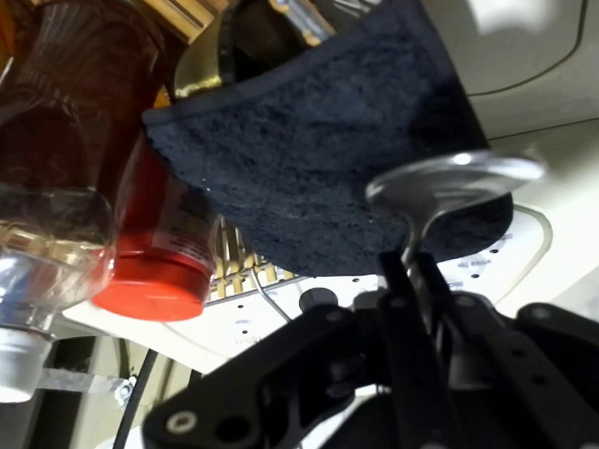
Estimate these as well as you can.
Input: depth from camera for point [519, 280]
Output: Roughly 33.0 centimetres from the viewpoint.
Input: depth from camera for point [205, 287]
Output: Roughly 27.1 centimetres from the viewpoint.
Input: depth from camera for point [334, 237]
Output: Roughly 26.2 centimetres from the viewpoint.
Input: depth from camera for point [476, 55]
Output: Roughly 26.3 centimetres from the viewpoint.
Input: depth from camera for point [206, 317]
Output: Roughly 40.1 centimetres from the viewpoint.
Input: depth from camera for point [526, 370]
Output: Roughly 8.9 centimetres from the viewpoint.
